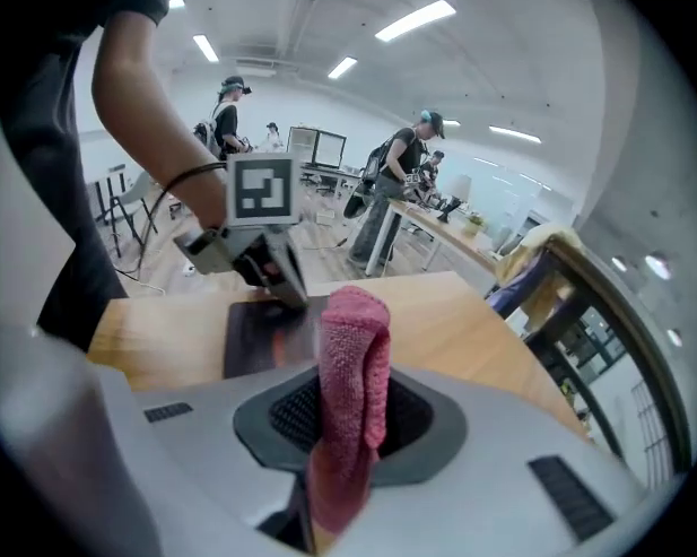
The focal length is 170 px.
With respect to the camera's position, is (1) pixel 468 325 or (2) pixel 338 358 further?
(1) pixel 468 325

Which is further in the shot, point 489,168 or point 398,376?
point 489,168

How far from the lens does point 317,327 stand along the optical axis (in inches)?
8.91

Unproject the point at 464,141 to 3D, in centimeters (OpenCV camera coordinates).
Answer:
(338.4, -400.7, 355.2)

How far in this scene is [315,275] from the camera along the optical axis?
1519mm

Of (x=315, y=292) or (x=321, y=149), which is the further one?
(x=321, y=149)

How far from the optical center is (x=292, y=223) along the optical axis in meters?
0.15

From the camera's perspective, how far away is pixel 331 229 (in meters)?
2.37

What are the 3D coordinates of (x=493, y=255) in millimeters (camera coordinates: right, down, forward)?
(782, -121, 750)

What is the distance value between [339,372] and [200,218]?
215 millimetres

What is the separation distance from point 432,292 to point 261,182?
38.1 cm

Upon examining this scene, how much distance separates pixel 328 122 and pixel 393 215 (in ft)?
15.34

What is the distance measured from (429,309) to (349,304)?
280 millimetres

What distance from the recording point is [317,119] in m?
3.65

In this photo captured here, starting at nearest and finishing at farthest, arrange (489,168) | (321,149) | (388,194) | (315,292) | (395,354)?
(395,354)
(315,292)
(388,194)
(321,149)
(489,168)

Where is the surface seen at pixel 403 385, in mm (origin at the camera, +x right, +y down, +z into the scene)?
(25, 49, 69)

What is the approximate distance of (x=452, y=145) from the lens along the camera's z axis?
3928 millimetres

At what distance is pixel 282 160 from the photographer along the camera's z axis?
127mm

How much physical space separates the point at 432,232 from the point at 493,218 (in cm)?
429.0

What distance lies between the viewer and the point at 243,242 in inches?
5.63

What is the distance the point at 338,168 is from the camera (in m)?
2.14

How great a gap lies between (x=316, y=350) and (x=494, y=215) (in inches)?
208.58

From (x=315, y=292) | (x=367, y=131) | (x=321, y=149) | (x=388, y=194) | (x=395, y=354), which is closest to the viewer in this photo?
(x=395, y=354)
